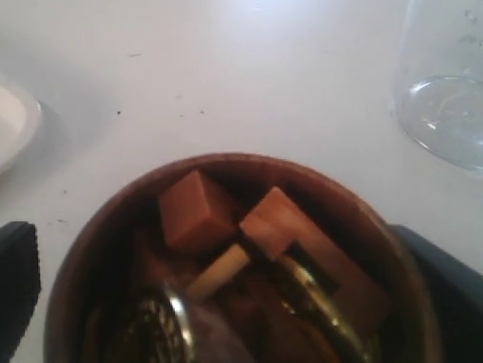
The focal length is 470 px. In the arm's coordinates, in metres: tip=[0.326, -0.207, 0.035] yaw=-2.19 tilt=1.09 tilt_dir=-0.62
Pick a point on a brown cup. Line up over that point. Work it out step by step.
Brown cup: at (381, 259)
Where the gripper would land: (202, 313)
Error right in the picture ≈ 0.036 m
Error up in the picture ≈ -0.012 m (measured parallel to the ground, though from here the point appears above the landing spot)
Picture right, in the arm's axes = (cos(yaw), sin(yaw)) = (cos(-2.19), sin(-2.19)) = (-0.580, -0.814)
Picture up, in the arm's axes = (-sin(yaw), cos(yaw)) = (0.814, -0.580)
Move = error right × picture right + error up × picture up = 0.036 × (-0.580, -0.814) + (-0.012) × (0.814, -0.580) = (-0.031, -0.022) m
Goal = tip + move = (0.326, -0.207) + (-0.031, -0.022) = (0.295, -0.229) m
Distance to move = √((-0.031)² + (-0.022)²) = 0.038 m
Lined up already (within 0.02 m)? 0.038 ≥ 0.02, so no
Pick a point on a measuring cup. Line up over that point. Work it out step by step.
Measuring cup: at (450, 75)
Where the gripper would land: (202, 313)
Error right in the picture ≈ 0.101 m
Error up in the picture ≈ 0.086 m
Picture right, in the arm's axes = (cos(yaw), sin(yaw)) = (cos(-2.19), sin(-2.19)) = (-0.580, -0.814)
Picture up, in the arm's axes = (-sin(yaw), cos(yaw)) = (0.814, -0.580)
Move = error right × picture right + error up × picture up = 0.101 × (-0.580, -0.814) + 0.086 × (0.814, -0.580) = (0.011, -0.132) m
Goal = tip + move = (0.326, -0.207) + (0.011, -0.132) = (0.337, -0.339) m
Distance to move = √(0.011² + (-0.132)²) = 0.132 m
Lined up already (within 0.02 m)? 0.132 ≥ 0.02, so no
